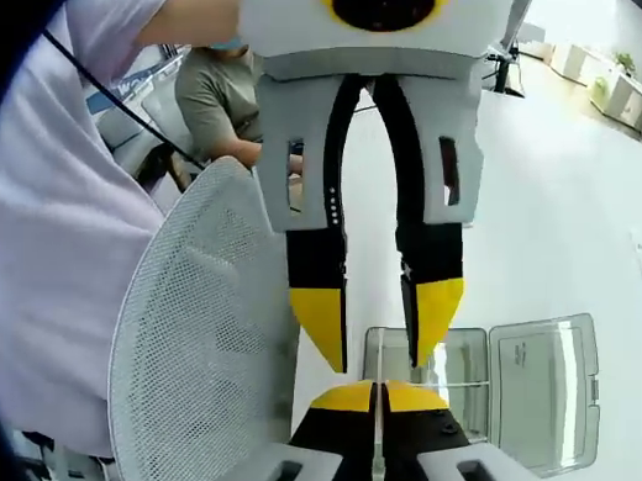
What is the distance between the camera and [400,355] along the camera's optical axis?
9.20 inches

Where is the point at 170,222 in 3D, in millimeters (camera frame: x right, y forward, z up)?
(-148, 224, 20)

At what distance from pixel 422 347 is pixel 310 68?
0.397ft

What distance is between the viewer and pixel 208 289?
0.825ft

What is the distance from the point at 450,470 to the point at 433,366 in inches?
7.25

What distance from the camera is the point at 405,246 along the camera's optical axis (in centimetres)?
9.7

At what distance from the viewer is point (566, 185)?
1.029ft

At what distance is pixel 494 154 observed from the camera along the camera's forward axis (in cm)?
38.2

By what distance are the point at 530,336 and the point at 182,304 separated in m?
0.34

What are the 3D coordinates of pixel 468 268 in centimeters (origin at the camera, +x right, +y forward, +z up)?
(18.0, 28.2, -3.2)

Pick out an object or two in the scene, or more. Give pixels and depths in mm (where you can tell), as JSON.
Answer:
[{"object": "clear plastic guide fixture", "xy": [454, 373]}, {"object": "white table", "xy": [547, 225], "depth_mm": 284}, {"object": "thin clear divider", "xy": [378, 350]}, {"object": "lilac shirt", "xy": [41, 237]}]

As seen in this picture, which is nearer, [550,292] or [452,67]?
[452,67]

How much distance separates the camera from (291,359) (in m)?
0.30

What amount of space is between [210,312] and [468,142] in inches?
10.38

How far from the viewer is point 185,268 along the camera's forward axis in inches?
9.28

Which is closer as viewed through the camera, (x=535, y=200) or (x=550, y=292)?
(x=550, y=292)

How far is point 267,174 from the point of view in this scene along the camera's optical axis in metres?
0.10

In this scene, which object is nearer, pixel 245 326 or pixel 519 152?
pixel 245 326
